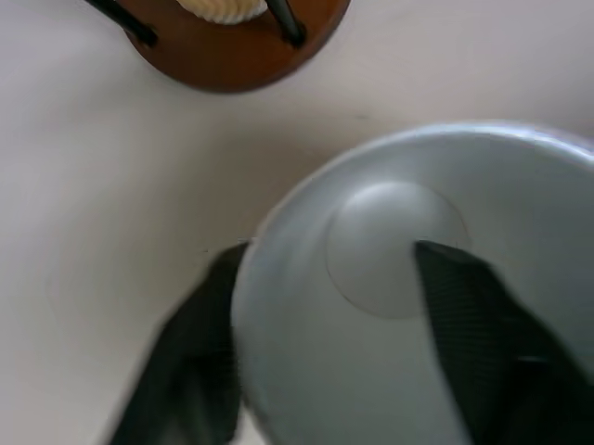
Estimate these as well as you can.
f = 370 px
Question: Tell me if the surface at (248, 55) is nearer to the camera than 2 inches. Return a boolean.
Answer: False

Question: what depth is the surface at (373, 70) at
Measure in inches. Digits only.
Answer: 5.6

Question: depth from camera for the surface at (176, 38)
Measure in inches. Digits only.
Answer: 6.1

